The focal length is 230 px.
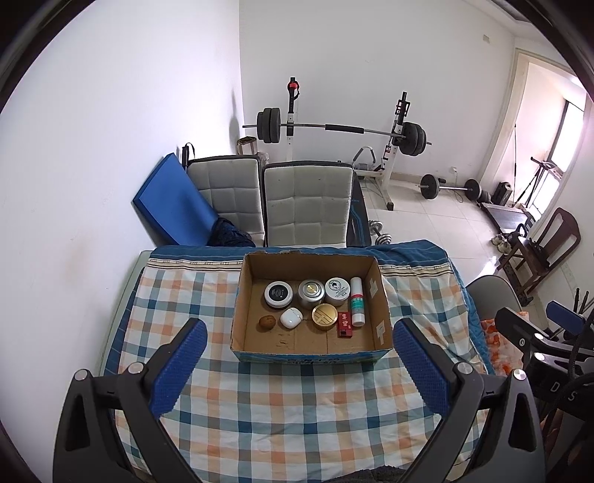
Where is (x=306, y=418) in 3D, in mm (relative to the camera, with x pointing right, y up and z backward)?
(18, -349, -385)

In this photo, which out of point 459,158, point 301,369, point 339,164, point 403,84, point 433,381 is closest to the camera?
point 433,381

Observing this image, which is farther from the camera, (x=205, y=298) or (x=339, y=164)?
(x=339, y=164)

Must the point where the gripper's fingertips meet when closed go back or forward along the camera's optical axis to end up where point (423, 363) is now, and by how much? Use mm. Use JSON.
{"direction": "back", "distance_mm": 55}

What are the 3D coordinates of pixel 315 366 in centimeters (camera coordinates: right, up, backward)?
(3.9, -25.7, -46.8)

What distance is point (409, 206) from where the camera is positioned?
6.726ft

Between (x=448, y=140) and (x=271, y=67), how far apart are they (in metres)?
2.00

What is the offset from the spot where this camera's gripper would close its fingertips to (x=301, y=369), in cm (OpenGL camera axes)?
(0.7, -22.8, -33.0)

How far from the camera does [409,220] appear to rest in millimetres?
1909

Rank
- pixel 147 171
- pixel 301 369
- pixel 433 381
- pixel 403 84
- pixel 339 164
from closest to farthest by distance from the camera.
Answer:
pixel 433 381 < pixel 301 369 < pixel 147 171 < pixel 339 164 < pixel 403 84

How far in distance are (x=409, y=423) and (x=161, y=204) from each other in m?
1.02

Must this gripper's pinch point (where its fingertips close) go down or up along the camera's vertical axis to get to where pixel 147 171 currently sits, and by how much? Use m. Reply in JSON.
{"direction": "up", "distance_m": 0.339}

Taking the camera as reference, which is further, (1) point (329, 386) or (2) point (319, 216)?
(2) point (319, 216)

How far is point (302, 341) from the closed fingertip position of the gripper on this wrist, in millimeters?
417

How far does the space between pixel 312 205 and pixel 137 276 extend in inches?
29.77

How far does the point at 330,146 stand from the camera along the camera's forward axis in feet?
6.74

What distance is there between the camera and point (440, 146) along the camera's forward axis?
6.504 feet

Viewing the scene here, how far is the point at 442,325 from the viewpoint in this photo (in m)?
0.51

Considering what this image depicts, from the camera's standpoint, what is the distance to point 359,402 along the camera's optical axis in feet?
1.34

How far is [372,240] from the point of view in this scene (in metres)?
1.65

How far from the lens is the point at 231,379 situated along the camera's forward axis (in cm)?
43.8

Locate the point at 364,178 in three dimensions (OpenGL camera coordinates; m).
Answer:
(0.721, 0.800, -2.322)

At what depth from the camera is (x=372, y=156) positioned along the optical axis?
6.846ft

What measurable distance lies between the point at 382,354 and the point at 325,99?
2.09m

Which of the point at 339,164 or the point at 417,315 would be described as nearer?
the point at 417,315

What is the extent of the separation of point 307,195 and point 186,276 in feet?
1.95

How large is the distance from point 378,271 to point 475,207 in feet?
8.88
